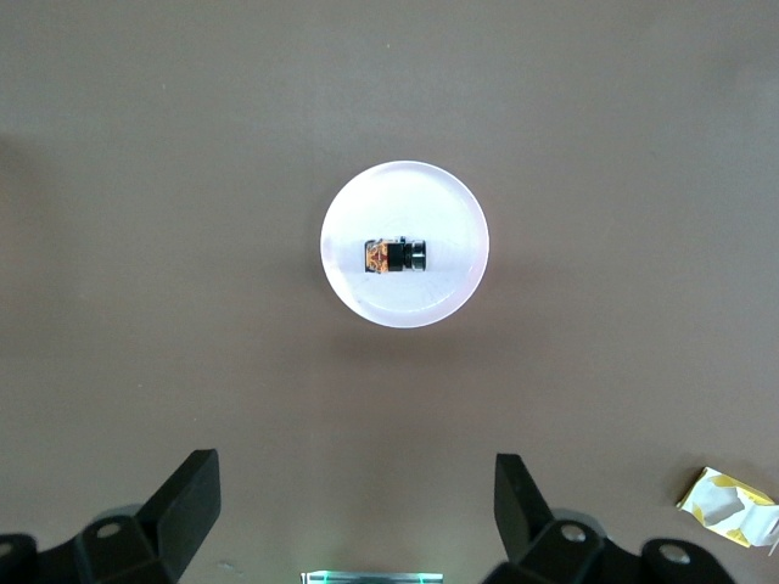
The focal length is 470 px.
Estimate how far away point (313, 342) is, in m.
0.561
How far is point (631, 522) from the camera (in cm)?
62.4
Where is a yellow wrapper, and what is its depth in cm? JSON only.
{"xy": [728, 507], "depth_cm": 59.4}
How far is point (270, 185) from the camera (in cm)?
51.6
